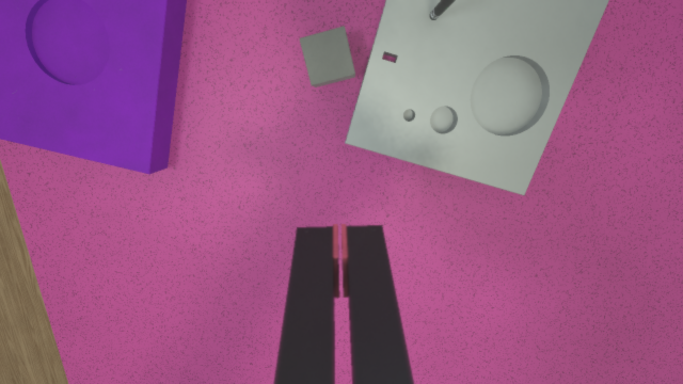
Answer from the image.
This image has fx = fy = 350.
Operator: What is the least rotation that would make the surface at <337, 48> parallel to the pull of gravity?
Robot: 90 deg
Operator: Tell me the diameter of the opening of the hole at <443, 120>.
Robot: 1.8 cm
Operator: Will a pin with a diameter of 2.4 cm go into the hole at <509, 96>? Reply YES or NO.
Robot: YES
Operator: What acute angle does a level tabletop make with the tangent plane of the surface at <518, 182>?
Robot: 0 deg
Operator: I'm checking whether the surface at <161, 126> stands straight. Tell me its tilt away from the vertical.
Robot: 0 deg
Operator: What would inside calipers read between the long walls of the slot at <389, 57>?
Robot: 0.5 cm
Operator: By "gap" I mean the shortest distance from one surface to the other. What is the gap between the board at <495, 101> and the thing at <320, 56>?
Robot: 0.6 cm
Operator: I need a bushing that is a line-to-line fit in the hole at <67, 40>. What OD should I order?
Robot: 5.4 cm
